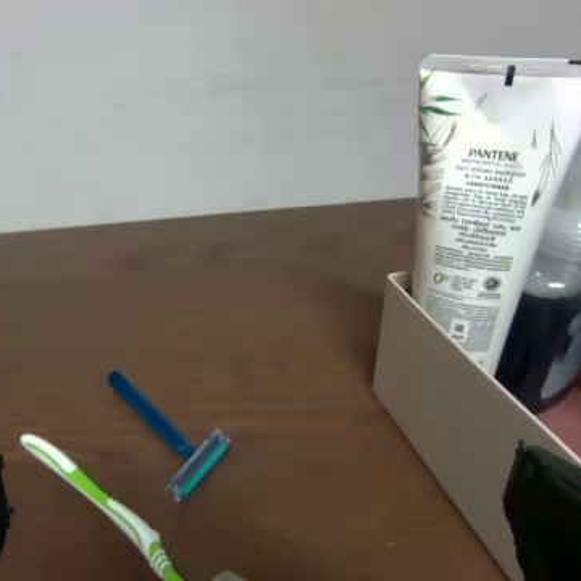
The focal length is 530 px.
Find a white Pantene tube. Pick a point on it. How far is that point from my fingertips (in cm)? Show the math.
Where the fingertips would meet: pixel (242, 477), depth ~ 9.5 cm
White Pantene tube: pixel (505, 107), depth ~ 22.9 cm
Forward = object depth - fingertip depth = 22.9 - 9.5 = 13.4 cm
Right of the fingertips ~ 11.5 cm
Down from the fingertips ~ -11.5 cm
Total distance = sqrt(forward**2 + right**2 + down**2) = sqrt(13.4**2 + 11.5**2 + (-11.5)**2) = 21.1 cm
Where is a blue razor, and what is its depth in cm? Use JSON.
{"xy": [200, 457], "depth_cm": 30.3}
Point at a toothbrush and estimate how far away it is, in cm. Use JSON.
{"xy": [36, 444], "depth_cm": 31.0}
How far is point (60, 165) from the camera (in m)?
0.560
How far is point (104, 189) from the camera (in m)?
0.581
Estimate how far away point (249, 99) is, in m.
0.556
